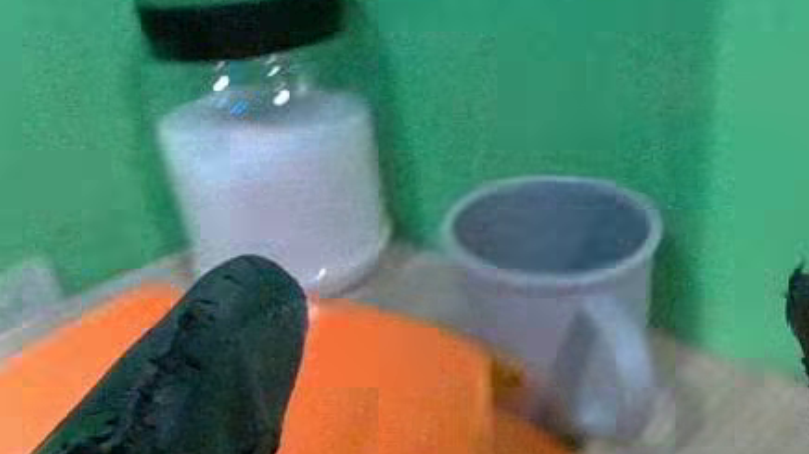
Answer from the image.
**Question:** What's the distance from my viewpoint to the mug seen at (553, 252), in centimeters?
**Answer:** 34.1 cm, roughly.

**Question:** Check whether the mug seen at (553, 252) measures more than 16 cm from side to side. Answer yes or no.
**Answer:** no

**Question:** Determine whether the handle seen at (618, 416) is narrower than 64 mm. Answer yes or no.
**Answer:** yes

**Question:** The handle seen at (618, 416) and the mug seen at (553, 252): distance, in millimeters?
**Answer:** approx 80 mm

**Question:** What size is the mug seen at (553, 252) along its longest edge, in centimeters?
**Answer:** Best guess, 11.0 cm.

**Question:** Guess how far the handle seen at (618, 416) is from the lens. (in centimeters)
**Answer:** The camera is 29.8 cm from the handle seen at (618, 416).

